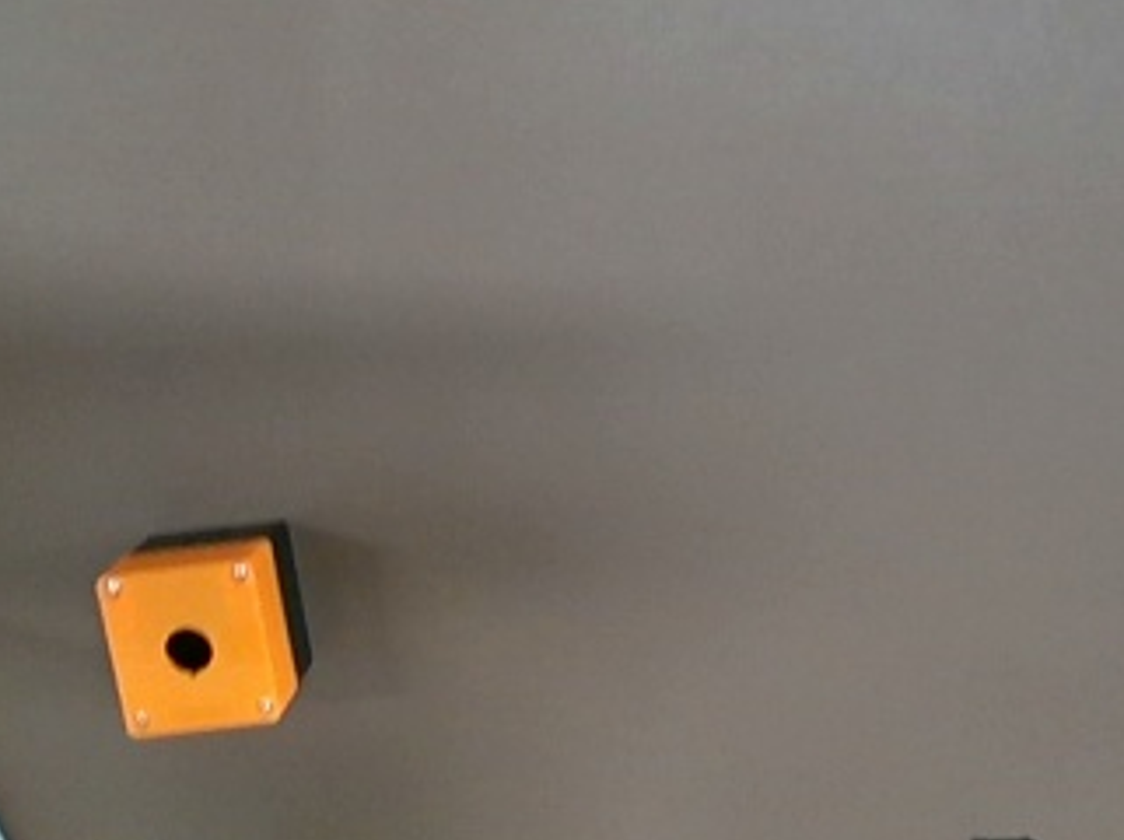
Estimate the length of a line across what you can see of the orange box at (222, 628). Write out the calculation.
Real size ≈ 8.7 cm
Opposite edges: (109, 645), (303, 617)
Apparent size = √((303 - 109)² + (645 - 617)²) = 196 px
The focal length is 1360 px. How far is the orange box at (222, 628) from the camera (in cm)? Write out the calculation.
Distance from the camera = focal length × real size / apparent size = 1360 × 8.7 / 196 = 60.4 cm
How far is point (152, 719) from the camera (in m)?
0.62
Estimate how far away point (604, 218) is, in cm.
63.8
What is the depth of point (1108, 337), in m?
0.65
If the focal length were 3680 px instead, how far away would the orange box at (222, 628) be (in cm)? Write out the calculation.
Distance from the camera = focal length × real size / apparent size = 3680 × 8.7 / 196 = 163.3 cm
